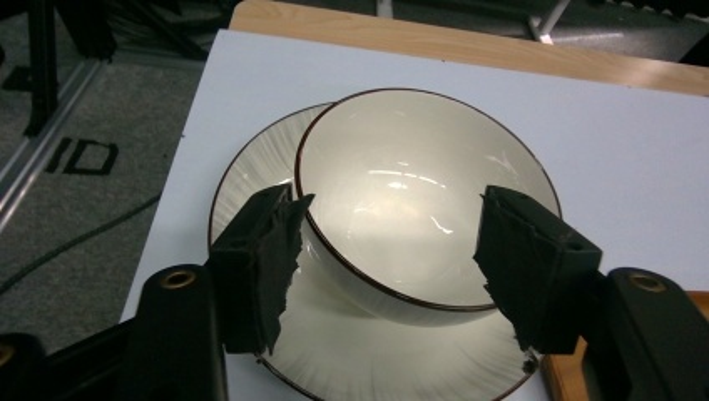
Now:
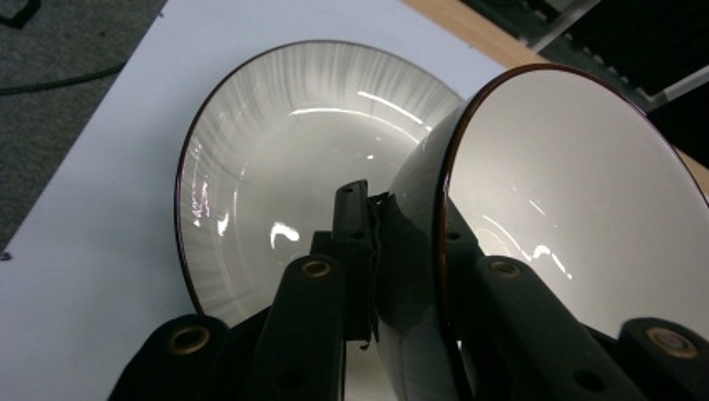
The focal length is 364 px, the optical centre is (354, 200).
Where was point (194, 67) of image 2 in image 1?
[213, 164]
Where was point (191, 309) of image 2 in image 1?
hidden
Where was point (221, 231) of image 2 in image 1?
hidden
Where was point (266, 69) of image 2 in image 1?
[259, 148]
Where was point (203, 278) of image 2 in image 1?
hidden
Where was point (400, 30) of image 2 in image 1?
[373, 73]
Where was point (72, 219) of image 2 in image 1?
hidden
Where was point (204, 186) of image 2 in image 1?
hidden
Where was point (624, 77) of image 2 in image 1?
[667, 10]
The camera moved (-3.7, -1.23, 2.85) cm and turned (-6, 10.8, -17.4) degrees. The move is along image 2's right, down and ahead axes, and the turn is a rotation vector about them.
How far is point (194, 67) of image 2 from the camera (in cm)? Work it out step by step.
Match in image 1: (213, 164)
Lens distortion: small
Corrected for the turn = (213, 164) rotated by (6, -10.8, 17.4) degrees = (150, 63)
Parallax in x = 150 - 194 = -44 px
Pixels from centre = 150 - 354 = -204 px
Depth = (focal length × move right - pixels from centre × move ahead) / parallax = (364 × (-3.7) - (-204) × 2.85) / (-44) = (-1346.8 - (-581.4)) / (-44) = -765.4 / (-44) = 17.4 cm
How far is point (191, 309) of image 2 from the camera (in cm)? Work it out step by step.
Match in image 1: hidden, so can't triangulate
Depth by eye ≈ 13.2 cm
